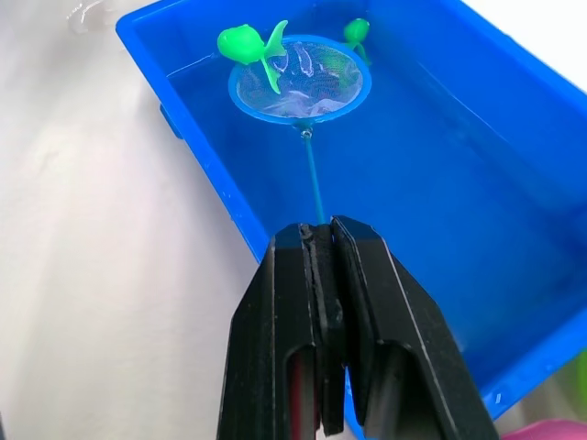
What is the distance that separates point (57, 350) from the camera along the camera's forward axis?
21.3cm

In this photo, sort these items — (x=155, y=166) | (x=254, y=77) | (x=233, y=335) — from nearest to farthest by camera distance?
(x=233, y=335) → (x=254, y=77) → (x=155, y=166)

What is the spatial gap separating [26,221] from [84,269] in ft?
0.226

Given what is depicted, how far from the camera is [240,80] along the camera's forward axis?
196 millimetres

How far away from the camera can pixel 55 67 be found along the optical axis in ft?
1.105

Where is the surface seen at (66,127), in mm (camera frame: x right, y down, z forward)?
(-192, -75, 298)

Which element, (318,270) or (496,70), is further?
(496,70)

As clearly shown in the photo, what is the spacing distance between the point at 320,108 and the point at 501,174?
4.91 inches

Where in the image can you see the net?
(301,79)

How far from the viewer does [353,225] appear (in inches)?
3.22

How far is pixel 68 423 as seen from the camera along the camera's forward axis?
0.194 m

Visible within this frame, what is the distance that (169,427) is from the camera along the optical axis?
0.191 metres

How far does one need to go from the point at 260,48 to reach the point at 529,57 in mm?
148

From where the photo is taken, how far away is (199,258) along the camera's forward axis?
0.770 ft

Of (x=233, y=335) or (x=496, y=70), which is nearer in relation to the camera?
(x=233, y=335)

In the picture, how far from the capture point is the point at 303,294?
0.200 ft

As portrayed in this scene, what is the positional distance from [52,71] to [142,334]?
277 millimetres

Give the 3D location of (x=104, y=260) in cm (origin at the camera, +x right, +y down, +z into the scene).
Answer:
(-12.7, 2.9, 23.8)
